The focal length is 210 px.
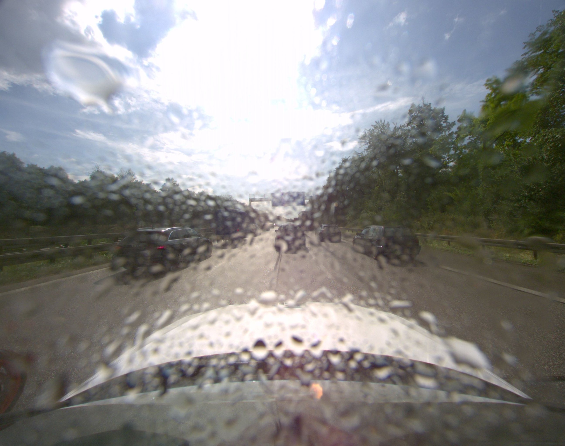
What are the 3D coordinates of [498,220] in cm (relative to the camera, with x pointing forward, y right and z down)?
(1280, 1283, -5)

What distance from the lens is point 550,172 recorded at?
10677 mm

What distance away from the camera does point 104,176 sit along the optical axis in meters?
66.8

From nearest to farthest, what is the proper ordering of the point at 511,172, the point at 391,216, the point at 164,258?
the point at 164,258
the point at 511,172
the point at 391,216

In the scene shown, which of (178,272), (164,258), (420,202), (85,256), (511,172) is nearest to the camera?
(164,258)

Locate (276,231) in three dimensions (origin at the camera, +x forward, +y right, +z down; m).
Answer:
(11.75, -0.56, 0.54)

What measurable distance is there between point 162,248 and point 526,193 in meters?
16.7

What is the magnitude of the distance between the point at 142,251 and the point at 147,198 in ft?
229

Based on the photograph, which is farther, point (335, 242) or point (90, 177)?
point (90, 177)

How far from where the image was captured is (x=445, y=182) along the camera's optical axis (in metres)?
22.6

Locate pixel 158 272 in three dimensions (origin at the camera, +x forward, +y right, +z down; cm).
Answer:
(638, -385, 150)

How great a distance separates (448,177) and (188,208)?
7820 cm

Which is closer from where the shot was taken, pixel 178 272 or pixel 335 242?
pixel 178 272

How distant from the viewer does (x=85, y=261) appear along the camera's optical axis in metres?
7.72

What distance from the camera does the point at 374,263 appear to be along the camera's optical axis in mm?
7783

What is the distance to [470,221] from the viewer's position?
1425cm

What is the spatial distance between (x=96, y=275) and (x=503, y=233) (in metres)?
18.6

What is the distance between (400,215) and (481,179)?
1178cm

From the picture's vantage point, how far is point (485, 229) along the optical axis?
13194mm

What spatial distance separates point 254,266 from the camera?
7.39 m

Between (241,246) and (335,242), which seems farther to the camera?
(335,242)

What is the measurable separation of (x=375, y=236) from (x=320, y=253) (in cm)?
299

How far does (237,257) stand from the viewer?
9544 mm
